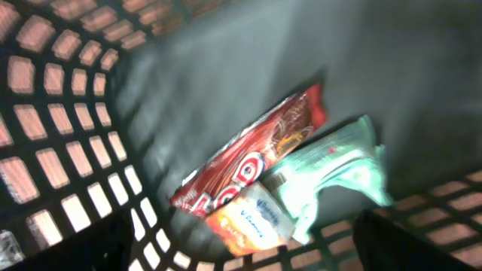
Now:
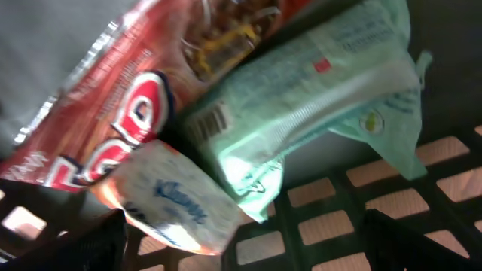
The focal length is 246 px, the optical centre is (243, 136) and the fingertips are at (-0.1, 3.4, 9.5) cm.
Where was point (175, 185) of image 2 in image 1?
[266, 203]
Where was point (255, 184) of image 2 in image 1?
[301, 213]
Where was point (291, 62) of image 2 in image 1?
[317, 150]
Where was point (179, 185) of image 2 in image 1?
[268, 203]
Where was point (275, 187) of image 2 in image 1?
[313, 216]
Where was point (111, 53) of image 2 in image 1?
[233, 146]
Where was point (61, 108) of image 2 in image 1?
[205, 170]
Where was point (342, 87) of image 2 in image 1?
[339, 159]
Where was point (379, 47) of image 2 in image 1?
[355, 141]
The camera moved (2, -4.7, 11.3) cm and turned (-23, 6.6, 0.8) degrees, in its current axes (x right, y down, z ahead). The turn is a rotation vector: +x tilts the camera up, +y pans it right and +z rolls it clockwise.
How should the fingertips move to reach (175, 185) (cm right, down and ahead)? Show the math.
Same point in image 1: (266, 203)
Lens distortion: small
With the camera's turn undone = (266, 203) rotated by (23, -6.6, -0.8) degrees = (237, 102)
Parallax in y = 102 - 185 = -83 px
Pixels from centre = 102 - 136 = -34 px
Depth = (focal length · move down - pixels from centre · move ahead) / parallax = (246 · (-4.7) - (-34) · 11.3) / (-83) = (-1156.2 - (-384.2)) / (-83) = -772 / (-83) = 9.3 cm
Right of the camera = (x - centre x) · depth / focal length = (175 - 243) · 9.3 / 246 = -2.6 cm
Down from the camera = (y - centre y) · depth / focal length = (185 - 136) · 9.3 / 246 = 1.9 cm
Offset = (right, down, depth) - fingertips = (-2.6, 1.9, 9.3) - (-0.1, 3.4, 9.5) = (-2.5, -1.5, -0.2) cm
Between the fingers? maybe
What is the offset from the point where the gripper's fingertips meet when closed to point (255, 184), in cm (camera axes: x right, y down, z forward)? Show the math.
Same point in image 1: (301, 213)
Lens distortion: small
With the camera's turn undone = (301, 213) rotated by (23, -6.6, -0.8) degrees = (270, 111)
Parallax in y = 111 - 184 = -73 px
Pixels from centre = 111 - 136 = -25 px
Depth = (focal length · move down - pixels from centre · move ahead) / parallax = (246 · (-4.7) - (-25) · 11.3) / (-73) = (-1156.2 - (-282.5)) / (-73) = -873.7 / (-73) = 12.0 cm
Right of the camera = (x - centre x) · depth / focal length = (255 - 243) · 12.0 / 246 = 0.6 cm
Down from the camera = (y - centre y) · depth / focal length = (184 - 136) · 12.0 / 246 = 2.3 cm
Offset = (right, down, depth) - fingertips = (0.6, 2.3, 12.0) - (-0.1, 3.4, 9.5) = (0.7, -1.1, 2.5) cm
Between the fingers? no
